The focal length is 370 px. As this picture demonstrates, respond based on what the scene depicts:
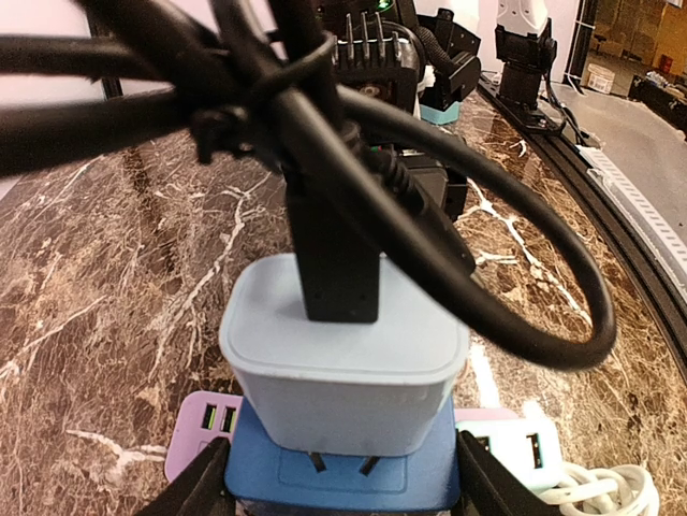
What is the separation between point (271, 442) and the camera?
0.085m

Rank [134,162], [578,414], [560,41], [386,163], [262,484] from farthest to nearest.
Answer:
[560,41]
[134,162]
[578,414]
[262,484]
[386,163]

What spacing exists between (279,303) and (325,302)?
0.41 inches

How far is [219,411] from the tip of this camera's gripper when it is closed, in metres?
0.081

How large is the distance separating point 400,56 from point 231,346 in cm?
10.2

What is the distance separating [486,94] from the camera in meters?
0.536

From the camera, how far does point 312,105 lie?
1.71 inches

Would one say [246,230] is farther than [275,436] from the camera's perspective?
Yes

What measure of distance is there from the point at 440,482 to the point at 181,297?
211 mm

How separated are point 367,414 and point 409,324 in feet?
0.064

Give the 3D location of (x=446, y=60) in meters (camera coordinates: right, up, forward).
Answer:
(0.078, 0.138, 0.224)

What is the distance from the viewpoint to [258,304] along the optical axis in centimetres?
6.8

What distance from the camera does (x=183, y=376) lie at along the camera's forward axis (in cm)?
19.5

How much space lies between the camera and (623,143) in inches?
17.57

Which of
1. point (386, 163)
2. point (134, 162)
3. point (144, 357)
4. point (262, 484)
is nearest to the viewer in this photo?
point (386, 163)

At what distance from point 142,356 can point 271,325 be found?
18.3cm

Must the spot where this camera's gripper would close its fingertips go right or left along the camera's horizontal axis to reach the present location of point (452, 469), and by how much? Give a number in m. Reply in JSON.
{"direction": "right", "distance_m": 0.027}

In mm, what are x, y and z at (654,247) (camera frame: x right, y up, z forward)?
(316, 12, 268)

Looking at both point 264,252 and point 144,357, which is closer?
point 144,357

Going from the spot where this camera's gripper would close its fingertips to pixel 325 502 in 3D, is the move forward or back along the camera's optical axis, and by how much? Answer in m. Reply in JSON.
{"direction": "back", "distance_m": 0.019}

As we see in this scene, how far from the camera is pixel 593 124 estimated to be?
0.492 meters

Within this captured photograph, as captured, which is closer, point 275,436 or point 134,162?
point 275,436

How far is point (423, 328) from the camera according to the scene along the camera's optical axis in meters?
0.063

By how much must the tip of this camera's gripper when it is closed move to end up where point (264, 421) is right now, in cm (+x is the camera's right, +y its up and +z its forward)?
(-1.8, 1.8, -1.8)

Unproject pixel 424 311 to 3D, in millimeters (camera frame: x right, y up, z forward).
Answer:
(16, -9, 66)

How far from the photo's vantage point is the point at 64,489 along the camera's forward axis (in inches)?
5.38

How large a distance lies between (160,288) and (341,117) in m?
0.236
